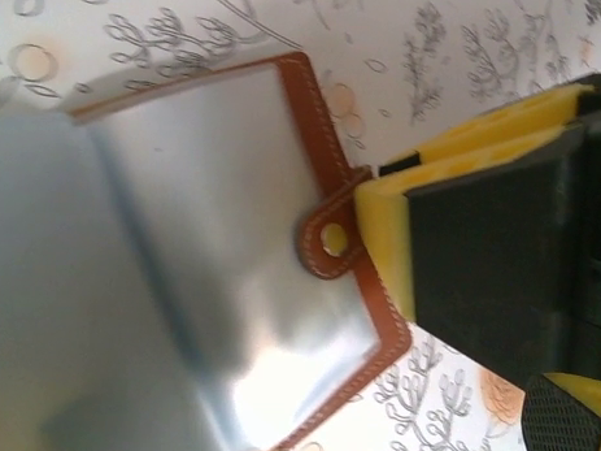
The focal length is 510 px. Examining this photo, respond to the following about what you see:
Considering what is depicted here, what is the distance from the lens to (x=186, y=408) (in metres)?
0.11

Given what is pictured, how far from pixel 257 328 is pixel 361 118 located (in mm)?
86

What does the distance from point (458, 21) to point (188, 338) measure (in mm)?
178

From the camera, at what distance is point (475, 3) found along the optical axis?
22.5cm

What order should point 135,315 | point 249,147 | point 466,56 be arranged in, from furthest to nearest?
point 466,56 → point 249,147 → point 135,315

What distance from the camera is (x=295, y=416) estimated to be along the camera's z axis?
0.14 meters

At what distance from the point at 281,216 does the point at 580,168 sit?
7.5cm

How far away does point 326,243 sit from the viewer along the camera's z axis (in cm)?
14.6

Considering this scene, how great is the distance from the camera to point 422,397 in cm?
18.6

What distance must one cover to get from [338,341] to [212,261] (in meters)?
0.05

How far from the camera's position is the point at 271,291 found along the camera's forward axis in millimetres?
135

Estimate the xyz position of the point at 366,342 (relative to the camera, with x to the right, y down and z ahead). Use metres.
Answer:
(0.020, 0.036, 0.156)

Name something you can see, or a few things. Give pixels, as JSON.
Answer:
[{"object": "blue-grey inner leaf", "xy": [47, 293]}]

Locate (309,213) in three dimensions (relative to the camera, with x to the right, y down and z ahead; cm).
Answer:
(0.3, -0.3, 14.8)

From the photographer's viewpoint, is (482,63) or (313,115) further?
(482,63)

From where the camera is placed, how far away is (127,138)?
0.12 metres

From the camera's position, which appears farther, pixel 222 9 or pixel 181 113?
pixel 222 9

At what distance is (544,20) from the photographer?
261mm
